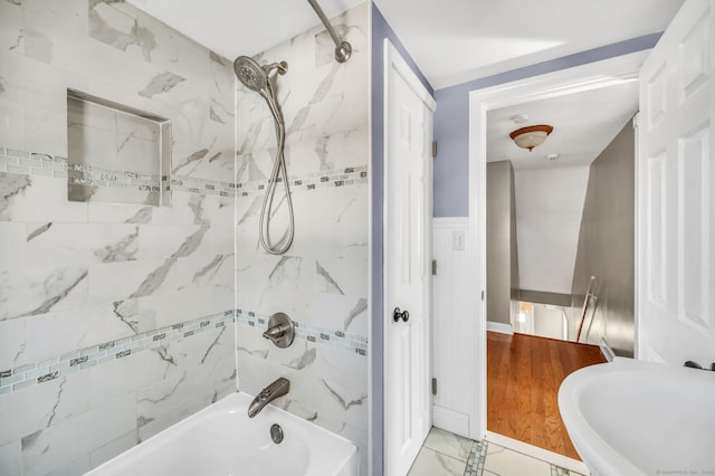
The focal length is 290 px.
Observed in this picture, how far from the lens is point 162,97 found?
1321mm

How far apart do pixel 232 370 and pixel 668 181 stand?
2213mm

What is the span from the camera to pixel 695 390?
706mm

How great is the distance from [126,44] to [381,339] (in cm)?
164

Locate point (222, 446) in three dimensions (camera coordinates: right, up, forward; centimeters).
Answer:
(-67, -104, 145)

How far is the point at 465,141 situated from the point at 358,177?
0.95 m

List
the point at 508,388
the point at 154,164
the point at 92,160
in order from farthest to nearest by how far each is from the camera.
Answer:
the point at 508,388 > the point at 154,164 > the point at 92,160

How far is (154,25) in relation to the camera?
1280mm

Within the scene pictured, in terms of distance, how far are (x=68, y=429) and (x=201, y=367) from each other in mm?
499

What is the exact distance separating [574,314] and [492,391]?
128 inches

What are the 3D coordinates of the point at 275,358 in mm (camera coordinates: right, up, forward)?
(-429, -627, 1517)

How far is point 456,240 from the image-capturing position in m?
1.87

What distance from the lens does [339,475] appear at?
1.15 m

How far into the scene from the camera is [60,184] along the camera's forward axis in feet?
3.39

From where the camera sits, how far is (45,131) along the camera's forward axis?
996 mm

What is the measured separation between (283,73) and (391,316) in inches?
51.0

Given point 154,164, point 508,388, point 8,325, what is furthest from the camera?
point 508,388

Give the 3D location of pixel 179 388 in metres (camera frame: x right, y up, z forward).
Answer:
(-0.85, -0.72, 1.39)

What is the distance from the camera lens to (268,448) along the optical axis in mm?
1417

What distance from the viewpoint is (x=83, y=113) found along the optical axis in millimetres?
1144

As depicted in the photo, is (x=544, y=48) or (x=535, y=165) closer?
(x=544, y=48)

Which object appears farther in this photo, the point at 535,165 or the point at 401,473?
the point at 535,165

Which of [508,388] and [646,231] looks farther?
[508,388]
